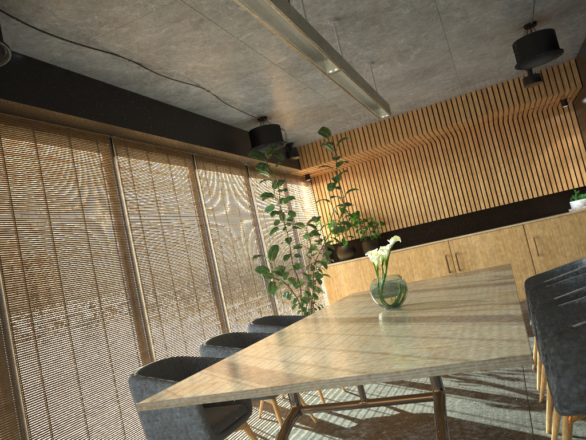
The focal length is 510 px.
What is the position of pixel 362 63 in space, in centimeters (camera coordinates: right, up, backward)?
(80, 180, -582)

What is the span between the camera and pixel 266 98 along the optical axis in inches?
247

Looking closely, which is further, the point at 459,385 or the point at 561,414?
the point at 459,385

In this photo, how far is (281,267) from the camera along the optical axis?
7212 mm

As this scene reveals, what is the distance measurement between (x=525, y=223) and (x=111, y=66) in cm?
680

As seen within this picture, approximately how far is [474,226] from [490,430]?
6.34 m

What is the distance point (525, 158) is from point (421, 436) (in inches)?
261

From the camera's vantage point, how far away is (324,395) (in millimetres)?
5408

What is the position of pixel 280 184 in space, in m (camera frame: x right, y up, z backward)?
(-0.18, 0.51, -7.26)

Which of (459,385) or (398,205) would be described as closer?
(459,385)

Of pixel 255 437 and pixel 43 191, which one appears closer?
pixel 255 437

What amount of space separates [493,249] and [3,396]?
7.41 m

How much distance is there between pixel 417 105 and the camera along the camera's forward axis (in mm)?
8226

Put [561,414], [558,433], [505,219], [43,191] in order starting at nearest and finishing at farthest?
[561,414] → [558,433] → [43,191] → [505,219]

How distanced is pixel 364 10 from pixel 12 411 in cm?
422

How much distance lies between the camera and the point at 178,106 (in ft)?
19.4

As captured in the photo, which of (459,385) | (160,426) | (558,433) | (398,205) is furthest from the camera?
(398,205)

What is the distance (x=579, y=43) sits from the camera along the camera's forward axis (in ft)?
22.7

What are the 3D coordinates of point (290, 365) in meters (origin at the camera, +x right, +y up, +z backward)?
(-0.01, -0.74, -2.59)

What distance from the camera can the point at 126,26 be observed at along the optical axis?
392 cm

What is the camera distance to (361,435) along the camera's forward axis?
4009mm

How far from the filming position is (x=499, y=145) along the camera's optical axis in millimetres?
9244

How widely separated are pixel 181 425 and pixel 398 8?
3.92 m
